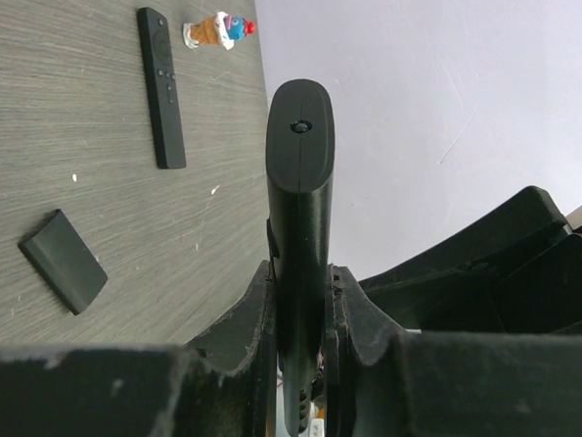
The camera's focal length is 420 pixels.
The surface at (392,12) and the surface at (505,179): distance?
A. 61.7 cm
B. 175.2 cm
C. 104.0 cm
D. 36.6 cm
D
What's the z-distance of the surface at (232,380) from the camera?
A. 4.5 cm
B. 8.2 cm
A
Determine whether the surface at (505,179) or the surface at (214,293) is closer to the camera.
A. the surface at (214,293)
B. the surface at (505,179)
A
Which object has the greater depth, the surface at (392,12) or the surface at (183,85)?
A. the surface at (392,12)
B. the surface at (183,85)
A
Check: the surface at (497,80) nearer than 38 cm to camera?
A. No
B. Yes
A
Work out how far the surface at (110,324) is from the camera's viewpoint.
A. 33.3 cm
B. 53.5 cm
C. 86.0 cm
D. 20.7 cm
A
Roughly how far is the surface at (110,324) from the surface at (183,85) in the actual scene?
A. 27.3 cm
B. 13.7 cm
A
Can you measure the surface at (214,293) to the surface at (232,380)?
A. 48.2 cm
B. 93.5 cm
A
